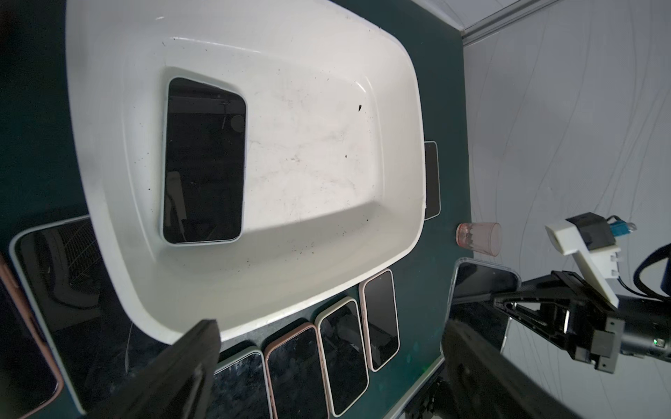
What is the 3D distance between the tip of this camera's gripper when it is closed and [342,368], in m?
0.304

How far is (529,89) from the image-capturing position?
0.532 m

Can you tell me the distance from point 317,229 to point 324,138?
11.7cm

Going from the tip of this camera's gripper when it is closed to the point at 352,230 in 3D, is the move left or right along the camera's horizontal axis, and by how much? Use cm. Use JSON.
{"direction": "right", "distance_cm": 3.1}

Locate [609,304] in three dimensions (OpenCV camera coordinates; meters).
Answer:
(0.292, 0.101, 0.247)

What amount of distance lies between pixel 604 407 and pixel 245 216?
86.2 cm

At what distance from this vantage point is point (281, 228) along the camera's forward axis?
11.22 inches

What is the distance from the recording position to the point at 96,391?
0.191 metres

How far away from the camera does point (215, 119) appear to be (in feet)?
0.757

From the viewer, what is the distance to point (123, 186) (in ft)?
0.598

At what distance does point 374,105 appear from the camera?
37.5cm

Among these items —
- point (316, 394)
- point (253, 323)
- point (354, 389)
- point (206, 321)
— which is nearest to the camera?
point (206, 321)

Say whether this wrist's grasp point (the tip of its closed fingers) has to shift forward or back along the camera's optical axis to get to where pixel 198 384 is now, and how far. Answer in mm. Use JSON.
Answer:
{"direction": "back", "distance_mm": 24}

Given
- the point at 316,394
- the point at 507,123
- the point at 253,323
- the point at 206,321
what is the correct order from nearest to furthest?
the point at 206,321
the point at 253,323
the point at 316,394
the point at 507,123

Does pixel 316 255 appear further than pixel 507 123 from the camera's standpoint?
No

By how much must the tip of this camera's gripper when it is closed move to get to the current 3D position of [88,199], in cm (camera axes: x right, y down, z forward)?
(-13.9, -5.2, 3.8)

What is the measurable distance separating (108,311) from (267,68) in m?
0.267

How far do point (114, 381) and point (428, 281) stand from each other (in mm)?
491

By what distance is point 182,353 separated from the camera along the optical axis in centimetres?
6.7

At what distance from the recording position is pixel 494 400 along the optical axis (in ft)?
0.200

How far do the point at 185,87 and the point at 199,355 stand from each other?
22.4 cm

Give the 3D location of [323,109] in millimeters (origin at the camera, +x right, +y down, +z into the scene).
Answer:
(-12, -120, 322)

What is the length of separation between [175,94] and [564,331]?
469mm

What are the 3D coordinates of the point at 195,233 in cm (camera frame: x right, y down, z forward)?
(-13.0, 2.7, 22.3)

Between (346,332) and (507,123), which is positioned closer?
(346,332)

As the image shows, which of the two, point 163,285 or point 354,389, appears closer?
point 163,285

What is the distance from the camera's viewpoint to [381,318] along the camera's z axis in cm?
39.5
